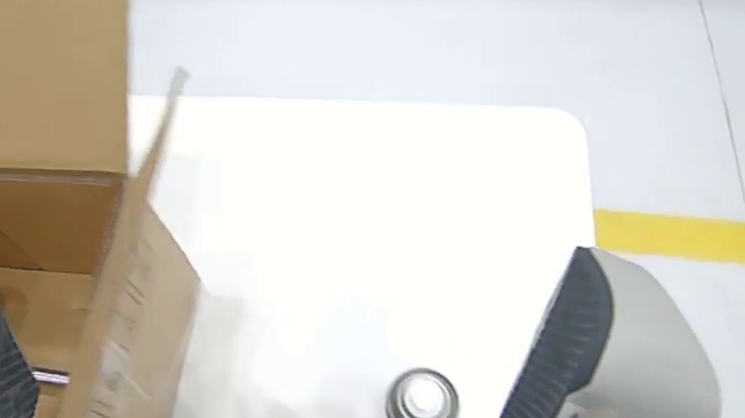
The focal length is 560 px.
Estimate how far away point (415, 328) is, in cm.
44.2
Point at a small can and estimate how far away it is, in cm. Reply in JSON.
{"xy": [423, 410], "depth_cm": 32.2}
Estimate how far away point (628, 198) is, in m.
1.11
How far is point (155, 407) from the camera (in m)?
0.41
